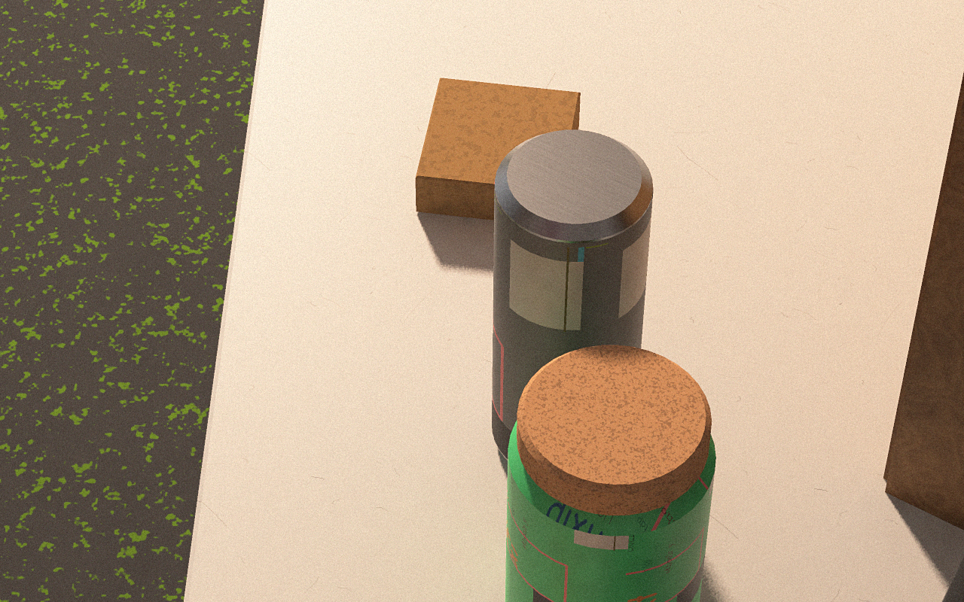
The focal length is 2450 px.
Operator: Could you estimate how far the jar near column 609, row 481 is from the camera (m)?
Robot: Maybe 0.76 m.
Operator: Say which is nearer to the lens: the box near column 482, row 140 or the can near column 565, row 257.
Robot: The nearer one is the can.
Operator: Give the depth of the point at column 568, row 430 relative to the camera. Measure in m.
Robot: Somewhere near 0.77 m.
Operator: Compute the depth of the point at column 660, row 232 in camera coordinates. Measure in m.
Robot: Looks like 0.99 m.
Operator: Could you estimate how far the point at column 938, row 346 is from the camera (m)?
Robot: It's 0.83 m away.
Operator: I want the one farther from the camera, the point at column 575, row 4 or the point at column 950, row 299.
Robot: That's the point at column 575, row 4.
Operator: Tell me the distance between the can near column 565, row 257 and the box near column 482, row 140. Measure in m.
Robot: About 0.19 m apart.
